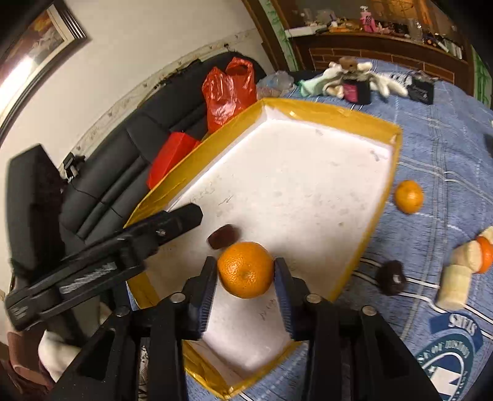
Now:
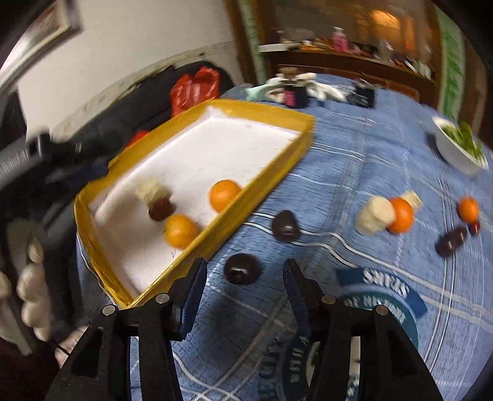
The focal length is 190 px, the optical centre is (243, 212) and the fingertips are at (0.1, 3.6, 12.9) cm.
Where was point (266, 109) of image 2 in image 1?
[339, 112]
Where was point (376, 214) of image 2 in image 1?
[470, 263]
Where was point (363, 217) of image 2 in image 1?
[459, 265]
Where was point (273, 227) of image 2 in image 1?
[378, 277]
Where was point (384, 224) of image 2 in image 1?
[474, 271]
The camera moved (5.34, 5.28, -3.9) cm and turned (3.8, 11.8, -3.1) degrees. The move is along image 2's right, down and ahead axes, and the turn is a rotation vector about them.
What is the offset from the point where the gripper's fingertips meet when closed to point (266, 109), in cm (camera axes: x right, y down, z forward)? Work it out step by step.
Same point in image 1: (339, 112)
Lens distortion: too large to triangulate
Estimated depth ≈ 27.3 cm
Right of the camera ≈ 3.7 cm
Down from the camera ≈ -16.8 cm
Offset = (right, down, depth) - fingertips = (3.7, -16.8, 27.3) - (0.1, 3.6, 12.9) = (3.6, -20.4, 14.4) cm
Between the fingers? no
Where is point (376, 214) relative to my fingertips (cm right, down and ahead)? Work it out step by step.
Same point in image 1: (470, 263)
Lens distortion: too large to triangulate
Estimated depth ≈ 12.6 cm
Right of the camera ≈ 10.7 cm
Down from the camera ≈ 0.1 cm
Offset = (right, down, depth) - fingertips = (10.7, 0.1, 12.6) - (0.1, 3.6, 12.9) = (10.6, -3.5, -0.3) cm
Between the fingers? no
